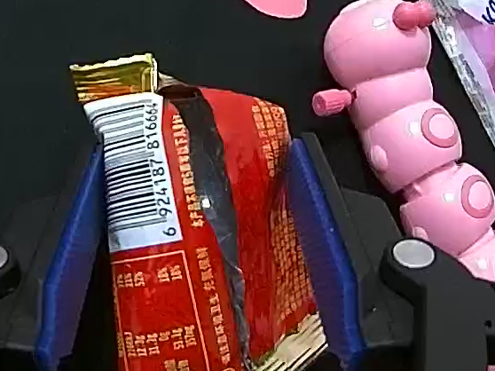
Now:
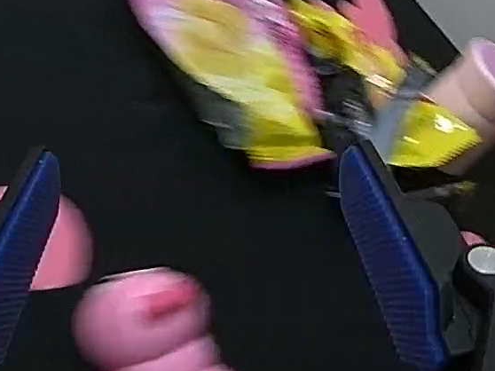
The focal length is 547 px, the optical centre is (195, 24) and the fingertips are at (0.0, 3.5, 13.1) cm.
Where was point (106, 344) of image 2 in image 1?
[352, 55]
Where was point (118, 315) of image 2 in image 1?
[367, 26]
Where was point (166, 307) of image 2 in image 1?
[414, 21]
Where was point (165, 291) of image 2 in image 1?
[409, 9]
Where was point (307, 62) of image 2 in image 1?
out of view
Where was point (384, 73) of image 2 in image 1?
out of view
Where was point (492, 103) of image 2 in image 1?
out of view
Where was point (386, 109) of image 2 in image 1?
out of view
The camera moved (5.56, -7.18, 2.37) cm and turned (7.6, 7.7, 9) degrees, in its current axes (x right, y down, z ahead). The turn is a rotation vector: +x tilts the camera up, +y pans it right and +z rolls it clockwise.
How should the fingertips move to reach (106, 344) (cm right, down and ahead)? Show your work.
Match in image 1: (352, 55)
Lens distortion: too large to triangulate
Estimated depth ≈ 14.1 cm
Right of the camera ≈ -2.6 cm
Down from the camera ≈ 9.5 cm
From the fingertips = (right, down, depth) − fingertips = (-2.6, 9.5, 14.1) − (0.0, 3.5, 13.1) = (-2.6, 6.0, 1.0) cm
Between the fingers? no
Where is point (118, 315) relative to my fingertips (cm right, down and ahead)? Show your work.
Match in image 1: (367, 26)
Lens distortion: too large to triangulate
Estimated depth ≈ 14.2 cm
Right of the camera ≈ -2.2 cm
Down from the camera ≈ 8.5 cm
From the fingertips = (right, down, depth) − fingertips = (-2.2, 8.5, 14.2) − (0.0, 3.5, 13.1) = (-2.2, 5.0, 1.1) cm
Between the fingers? no
